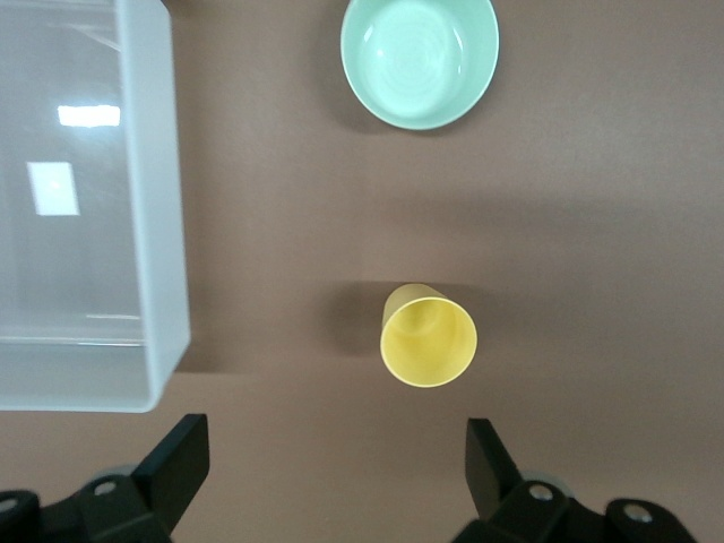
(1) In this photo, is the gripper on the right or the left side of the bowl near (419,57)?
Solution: left
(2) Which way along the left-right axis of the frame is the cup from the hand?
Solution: right
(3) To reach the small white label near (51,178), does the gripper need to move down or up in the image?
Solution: up
